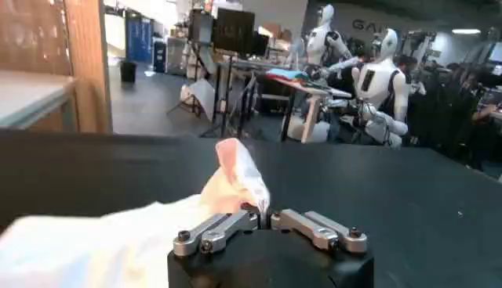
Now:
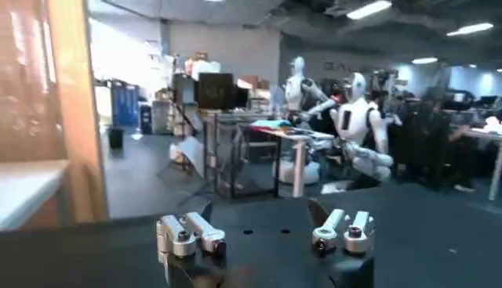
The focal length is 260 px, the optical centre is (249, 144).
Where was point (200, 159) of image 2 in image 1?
[210, 102]
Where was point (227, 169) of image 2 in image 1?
[236, 116]
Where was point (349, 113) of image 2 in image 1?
[372, 73]
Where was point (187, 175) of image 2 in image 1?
[195, 117]
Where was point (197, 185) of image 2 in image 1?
[204, 128]
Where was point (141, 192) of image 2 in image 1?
[149, 127]
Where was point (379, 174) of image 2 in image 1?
[390, 142]
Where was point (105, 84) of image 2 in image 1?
[120, 14]
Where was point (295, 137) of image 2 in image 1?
[311, 90]
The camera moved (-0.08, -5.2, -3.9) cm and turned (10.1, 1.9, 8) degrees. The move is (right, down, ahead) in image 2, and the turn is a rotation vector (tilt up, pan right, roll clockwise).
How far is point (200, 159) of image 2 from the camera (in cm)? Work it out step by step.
Match in image 1: (210, 102)
Lens distortion: small
With the camera's turn undone = (210, 102) rotated by (-10.1, -1.9, -8) degrees = (199, 154)
Disparity in y = 154 − 159 = -5 px, too small to triangulate
Depth by eye ≈ 380.1 cm
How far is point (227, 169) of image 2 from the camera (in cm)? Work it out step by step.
Match in image 1: (236, 116)
Lens distortion: small
With the camera's turn undone = (236, 116) rotated by (-10.1, -1.9, -8) degrees = (227, 164)
Disparity in y = 164 − 169 = -5 px, too small to triangulate
Depth by eye ≈ 278.5 cm
